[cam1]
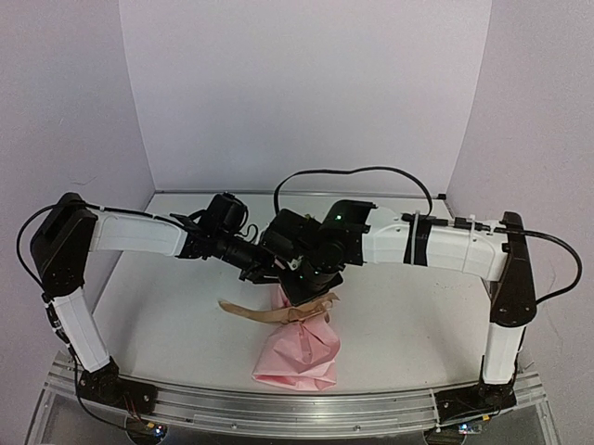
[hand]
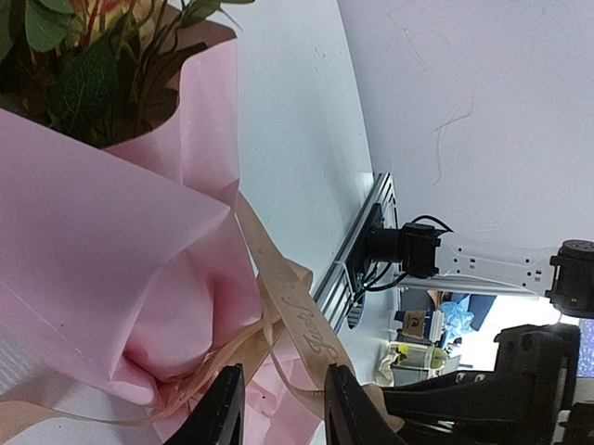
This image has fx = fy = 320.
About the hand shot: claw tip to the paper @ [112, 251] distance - 6.8 centimetres
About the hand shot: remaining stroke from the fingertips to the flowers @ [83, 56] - 4.7 centimetres
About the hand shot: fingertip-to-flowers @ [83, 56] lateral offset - left by 7.8 centimetres
